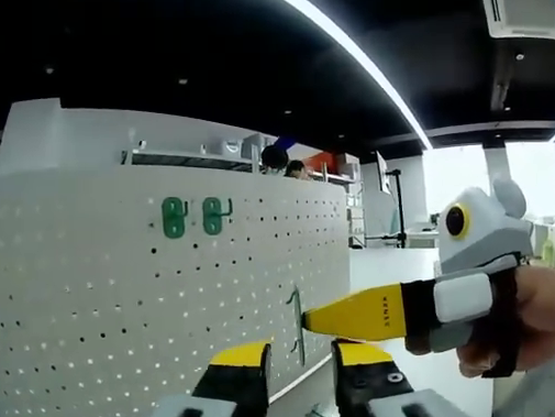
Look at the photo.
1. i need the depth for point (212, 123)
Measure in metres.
That's 3.03 m.
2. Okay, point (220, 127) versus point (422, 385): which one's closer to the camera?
I'd say point (422, 385).
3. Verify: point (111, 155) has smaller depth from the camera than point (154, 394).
no
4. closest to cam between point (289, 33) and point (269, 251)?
Point (269, 251) is the nearer one.
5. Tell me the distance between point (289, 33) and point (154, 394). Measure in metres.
approx 2.61 m
